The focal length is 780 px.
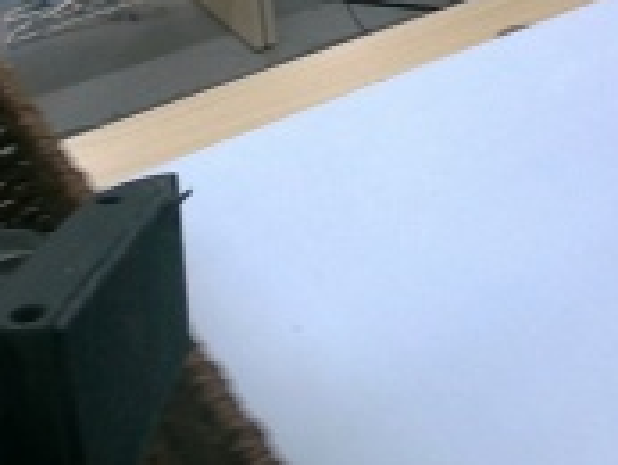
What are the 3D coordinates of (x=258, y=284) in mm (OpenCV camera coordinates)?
(-24, 25, 399)

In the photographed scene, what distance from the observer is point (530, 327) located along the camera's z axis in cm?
36.0

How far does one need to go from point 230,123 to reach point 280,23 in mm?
1613

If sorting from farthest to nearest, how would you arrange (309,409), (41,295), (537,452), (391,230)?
(391,230), (309,409), (537,452), (41,295)

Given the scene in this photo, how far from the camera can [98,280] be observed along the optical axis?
0.255 feet

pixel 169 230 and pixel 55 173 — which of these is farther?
pixel 55 173

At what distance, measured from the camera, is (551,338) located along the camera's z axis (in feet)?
1.161

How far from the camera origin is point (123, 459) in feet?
0.273

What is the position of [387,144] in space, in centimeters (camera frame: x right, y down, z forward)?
(4.9, -5.5, 47.9)

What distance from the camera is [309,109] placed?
0.555 meters

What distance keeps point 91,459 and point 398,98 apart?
1.520 feet

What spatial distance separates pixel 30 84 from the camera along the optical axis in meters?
1.987

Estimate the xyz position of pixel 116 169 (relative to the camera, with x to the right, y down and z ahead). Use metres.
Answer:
(-0.125, -0.042, 0.519)

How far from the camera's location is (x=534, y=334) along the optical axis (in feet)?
1.173

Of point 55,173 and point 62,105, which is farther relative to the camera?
point 62,105

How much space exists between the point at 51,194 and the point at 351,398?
0.150 metres

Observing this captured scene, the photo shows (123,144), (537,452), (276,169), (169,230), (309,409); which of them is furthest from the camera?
(123,144)

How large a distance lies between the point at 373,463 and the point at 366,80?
0.332 meters

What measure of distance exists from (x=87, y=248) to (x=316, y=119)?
1.419 feet

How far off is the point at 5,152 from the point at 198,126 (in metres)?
0.199

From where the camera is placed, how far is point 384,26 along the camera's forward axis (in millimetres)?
2012

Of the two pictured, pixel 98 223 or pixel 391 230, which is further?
pixel 391 230

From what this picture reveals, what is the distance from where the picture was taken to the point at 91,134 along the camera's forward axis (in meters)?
0.556
